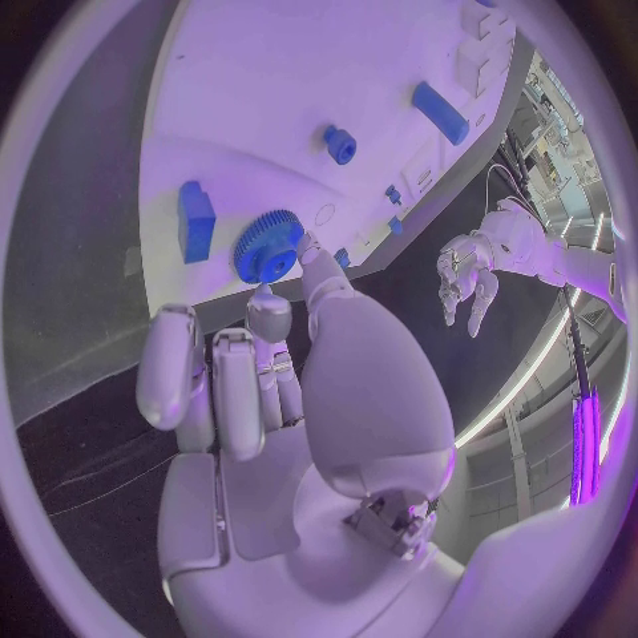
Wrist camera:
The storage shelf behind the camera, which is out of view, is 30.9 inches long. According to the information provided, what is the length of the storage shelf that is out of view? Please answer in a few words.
30.9 inches
Give me the depth of the surface at (366, 257). No need to be exact.
~15 inches
In this photo, does the surface at (166, 238) lie less than 2 inches from the point the shot was taken from? (yes/no)
no
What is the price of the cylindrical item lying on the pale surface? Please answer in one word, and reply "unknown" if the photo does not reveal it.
Unknown
From this vantage point, how far off is the blue block near (197, 219)? No need to be exact.
~2 inches
How far is the point near (271, 245) from where the picture was taken? No need to be exact.
~5 inches
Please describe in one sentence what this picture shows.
A wrist-mounted view shows a robotic hand reaching towards a blue gear on a pale board that holds several other blue parts, with another robotic hand visible to the right.
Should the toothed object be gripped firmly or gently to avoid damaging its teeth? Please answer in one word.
Gently
